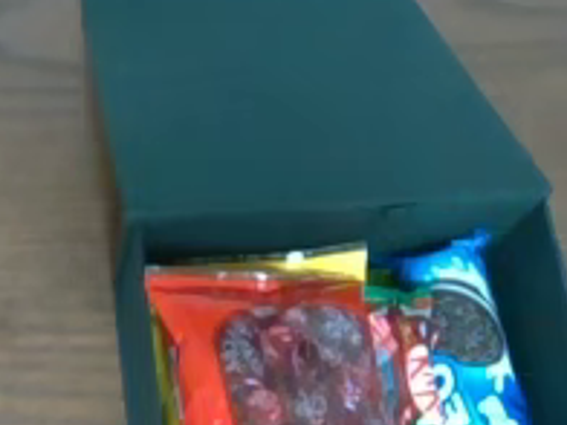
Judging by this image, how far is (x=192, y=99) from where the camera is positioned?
49.1 centimetres

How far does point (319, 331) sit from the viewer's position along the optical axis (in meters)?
0.424

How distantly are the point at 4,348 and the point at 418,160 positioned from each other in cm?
22.3

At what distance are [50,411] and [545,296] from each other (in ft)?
0.794

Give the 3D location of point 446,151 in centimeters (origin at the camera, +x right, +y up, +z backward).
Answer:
(7.4, 2.8, -48.2)

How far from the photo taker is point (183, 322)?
0.399m

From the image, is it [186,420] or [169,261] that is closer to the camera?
[186,420]

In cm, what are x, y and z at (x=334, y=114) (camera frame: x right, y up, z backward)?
(2.2, 4.9, -49.5)

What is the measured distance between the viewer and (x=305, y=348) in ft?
1.365

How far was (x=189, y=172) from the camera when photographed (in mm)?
447

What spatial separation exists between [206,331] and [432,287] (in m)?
0.133

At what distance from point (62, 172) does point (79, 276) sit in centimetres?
6.2

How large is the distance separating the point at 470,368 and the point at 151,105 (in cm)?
20.1

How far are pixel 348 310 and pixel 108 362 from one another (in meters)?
0.126

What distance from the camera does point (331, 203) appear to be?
0.449 meters

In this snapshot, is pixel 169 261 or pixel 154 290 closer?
pixel 154 290

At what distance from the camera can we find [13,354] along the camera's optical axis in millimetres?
461

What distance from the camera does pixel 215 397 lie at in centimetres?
38.7

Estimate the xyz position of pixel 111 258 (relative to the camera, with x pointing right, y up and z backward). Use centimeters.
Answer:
(-9.2, -2.4, -49.5)

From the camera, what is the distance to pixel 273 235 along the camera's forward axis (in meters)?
0.462
